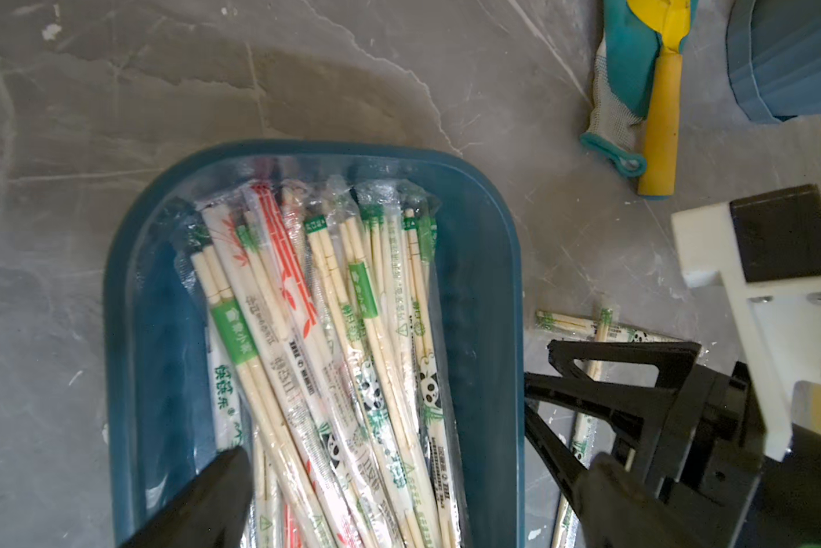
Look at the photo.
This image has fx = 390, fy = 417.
Distance from the claw tips to the teal glove near (626, 36) is estimated at 321 millimetres.
